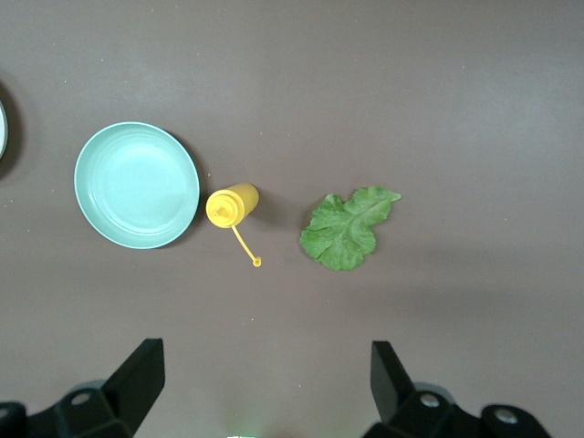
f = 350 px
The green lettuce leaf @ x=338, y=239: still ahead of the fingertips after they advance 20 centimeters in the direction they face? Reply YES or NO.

YES

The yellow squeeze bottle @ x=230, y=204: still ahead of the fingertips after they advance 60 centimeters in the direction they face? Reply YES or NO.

NO

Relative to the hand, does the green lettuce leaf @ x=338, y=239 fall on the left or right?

Right

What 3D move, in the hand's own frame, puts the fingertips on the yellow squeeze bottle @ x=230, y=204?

Left: 6.2 centimeters, up: 4.8 centimeters, forward: 26.2 centimeters

